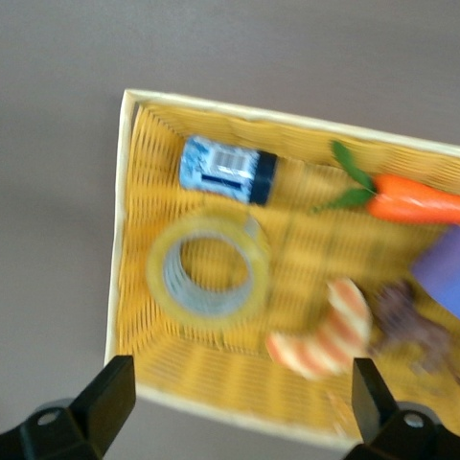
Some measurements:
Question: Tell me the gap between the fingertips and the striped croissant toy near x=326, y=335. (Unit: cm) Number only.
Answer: 21.2

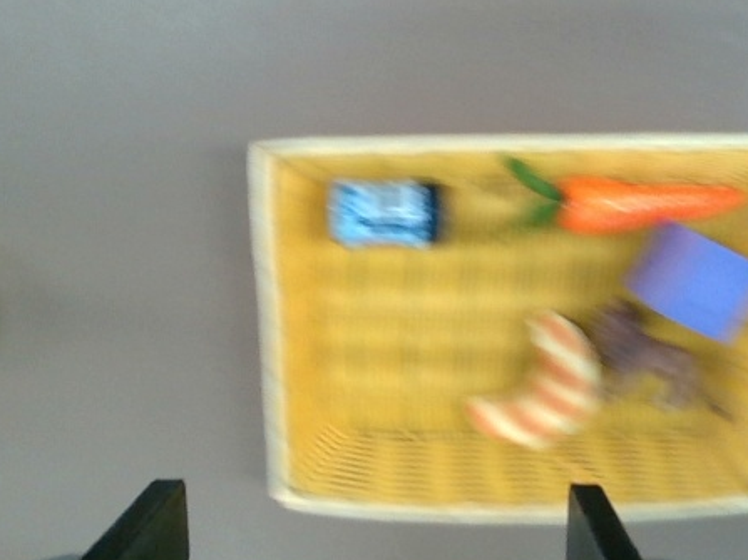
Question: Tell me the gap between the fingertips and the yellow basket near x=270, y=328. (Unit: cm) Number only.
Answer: 31.2

